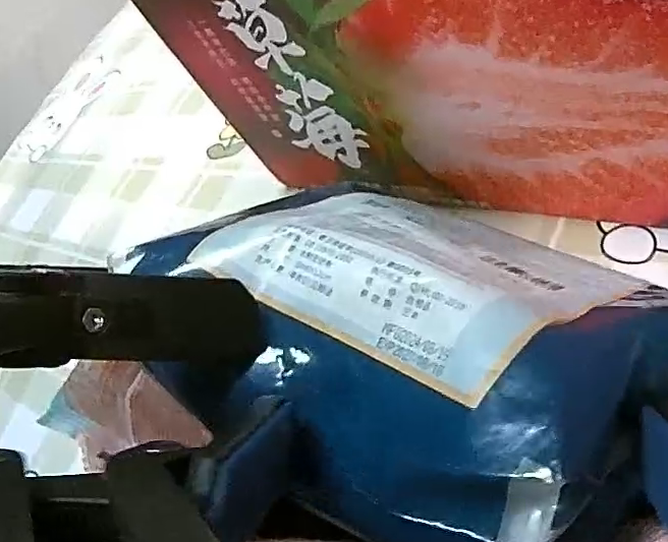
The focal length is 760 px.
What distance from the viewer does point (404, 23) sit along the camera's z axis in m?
0.21

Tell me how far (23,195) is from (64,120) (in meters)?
0.07

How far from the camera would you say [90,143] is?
1.650 feet

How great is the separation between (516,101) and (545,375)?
0.12 metres

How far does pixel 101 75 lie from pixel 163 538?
0.55m

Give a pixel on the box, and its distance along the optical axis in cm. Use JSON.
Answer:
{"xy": [600, 50], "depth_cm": 17.8}

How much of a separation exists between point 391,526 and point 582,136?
0.441 ft

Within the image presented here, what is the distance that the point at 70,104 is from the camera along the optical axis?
56.8 centimetres

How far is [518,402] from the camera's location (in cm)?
11.8

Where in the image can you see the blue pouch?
(397, 385)

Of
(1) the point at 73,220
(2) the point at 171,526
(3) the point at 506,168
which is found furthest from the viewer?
(1) the point at 73,220

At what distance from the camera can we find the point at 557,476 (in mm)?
111

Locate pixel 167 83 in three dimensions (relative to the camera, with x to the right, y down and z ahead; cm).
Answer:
(-11.4, -12.2, 49.0)

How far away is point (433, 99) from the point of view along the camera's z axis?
233 millimetres

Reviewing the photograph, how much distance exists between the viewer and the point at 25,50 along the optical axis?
115.4 cm

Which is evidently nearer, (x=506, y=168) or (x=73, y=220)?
(x=506, y=168)

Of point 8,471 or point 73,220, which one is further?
point 73,220

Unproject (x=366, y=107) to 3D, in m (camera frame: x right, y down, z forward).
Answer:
(0.010, -0.056, 0.257)

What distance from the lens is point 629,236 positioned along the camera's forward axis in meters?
0.24
